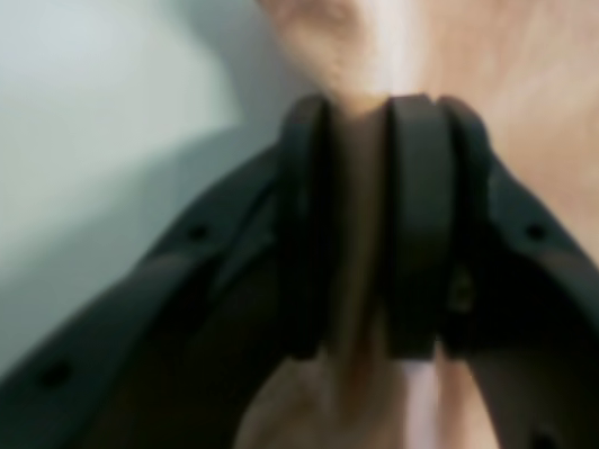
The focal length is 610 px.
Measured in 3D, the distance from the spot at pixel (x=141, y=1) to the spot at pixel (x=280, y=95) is four centimetres.
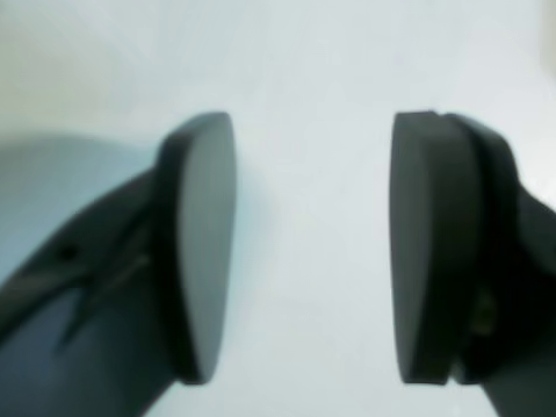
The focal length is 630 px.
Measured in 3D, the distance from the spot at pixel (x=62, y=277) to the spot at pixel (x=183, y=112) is six centimetres.
